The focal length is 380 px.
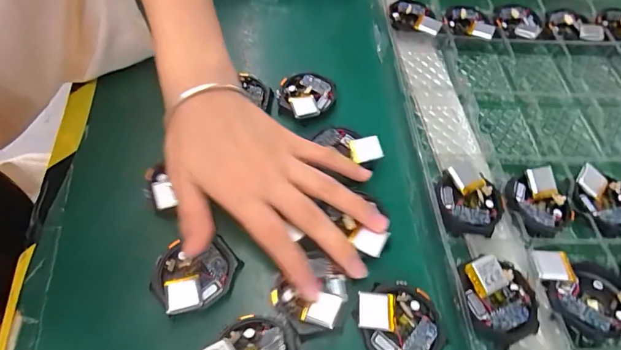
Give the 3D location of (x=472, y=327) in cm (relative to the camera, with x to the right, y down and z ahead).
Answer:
(9.8, 9.2, 22.8)

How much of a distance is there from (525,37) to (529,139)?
4.90 inches

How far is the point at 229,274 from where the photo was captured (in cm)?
24.2

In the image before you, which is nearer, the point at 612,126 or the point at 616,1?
the point at 612,126

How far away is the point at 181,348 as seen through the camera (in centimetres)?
28.1

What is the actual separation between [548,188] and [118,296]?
33.7cm

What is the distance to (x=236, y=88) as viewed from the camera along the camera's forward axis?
0.875ft

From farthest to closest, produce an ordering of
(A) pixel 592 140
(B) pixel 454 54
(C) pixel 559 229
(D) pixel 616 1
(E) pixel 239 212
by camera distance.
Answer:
(D) pixel 616 1 > (B) pixel 454 54 > (A) pixel 592 140 > (C) pixel 559 229 > (E) pixel 239 212

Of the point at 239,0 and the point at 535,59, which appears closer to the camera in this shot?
the point at 535,59

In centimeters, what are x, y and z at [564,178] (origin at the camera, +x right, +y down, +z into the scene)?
(20.9, 0.3, 31.1)

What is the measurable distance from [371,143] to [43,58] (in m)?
0.253

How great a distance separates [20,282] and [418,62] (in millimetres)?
365

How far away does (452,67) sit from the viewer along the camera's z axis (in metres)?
0.369

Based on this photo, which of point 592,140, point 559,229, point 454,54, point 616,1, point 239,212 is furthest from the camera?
point 616,1

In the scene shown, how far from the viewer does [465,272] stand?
0.243 metres

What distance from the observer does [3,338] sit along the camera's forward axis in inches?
8.90

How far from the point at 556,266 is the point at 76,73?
0.405m

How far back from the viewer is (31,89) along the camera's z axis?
11.06 inches

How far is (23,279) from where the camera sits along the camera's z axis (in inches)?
9.61

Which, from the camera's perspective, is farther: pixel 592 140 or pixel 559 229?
pixel 592 140

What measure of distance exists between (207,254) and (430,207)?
16.3 centimetres

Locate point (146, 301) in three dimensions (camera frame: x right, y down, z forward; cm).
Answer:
(-12.6, 9.7, 28.9)

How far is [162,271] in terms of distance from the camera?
0.242m
